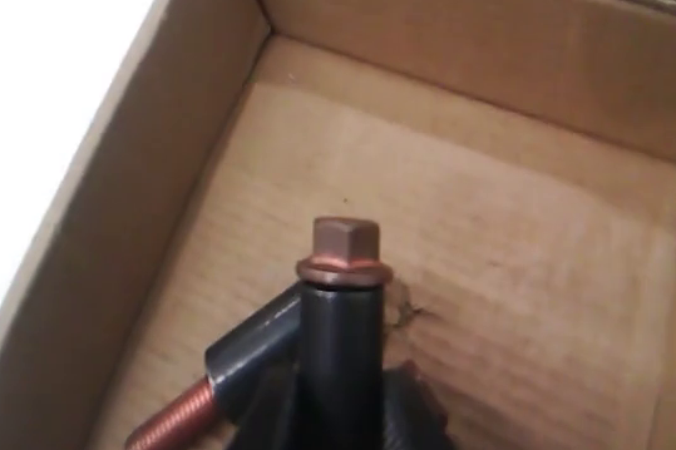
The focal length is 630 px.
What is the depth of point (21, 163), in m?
0.220
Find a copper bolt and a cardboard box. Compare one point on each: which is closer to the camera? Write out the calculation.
Copper bolt: pixel (176, 428), depth ≈ 17.4 cm
Cardboard box: pixel (533, 118), depth ≈ 20.2 cm
Depths: 17.4 < 20.2
Answer: copper bolt
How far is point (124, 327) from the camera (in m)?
0.197
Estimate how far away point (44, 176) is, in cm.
21.6
